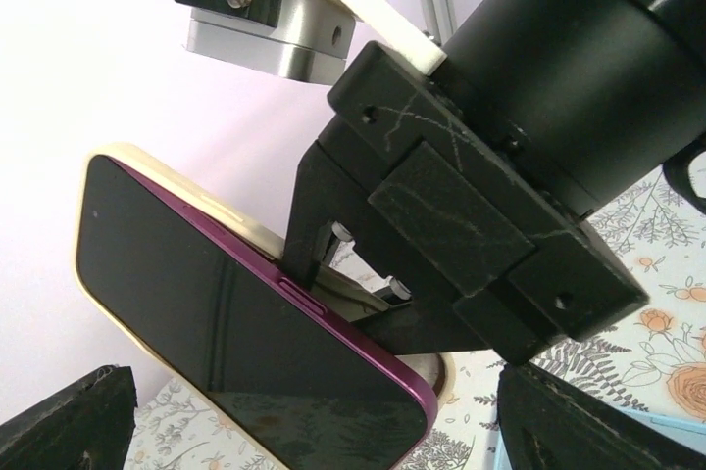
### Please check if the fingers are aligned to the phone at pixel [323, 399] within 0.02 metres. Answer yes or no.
No

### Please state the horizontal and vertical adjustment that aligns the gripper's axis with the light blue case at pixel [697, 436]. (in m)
Go 0.233 metres right and 0.146 metres down.

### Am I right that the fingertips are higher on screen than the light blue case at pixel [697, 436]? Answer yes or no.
Yes.

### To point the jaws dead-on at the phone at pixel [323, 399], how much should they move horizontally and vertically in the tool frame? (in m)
It's 0.003 metres right and 0.031 metres down in the gripper's frame.

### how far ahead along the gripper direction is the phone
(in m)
The phone: 0.027 metres.

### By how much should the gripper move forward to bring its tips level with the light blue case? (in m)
0.110 metres or so.

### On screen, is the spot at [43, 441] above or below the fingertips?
In the photo, the spot at [43, 441] is below the fingertips.

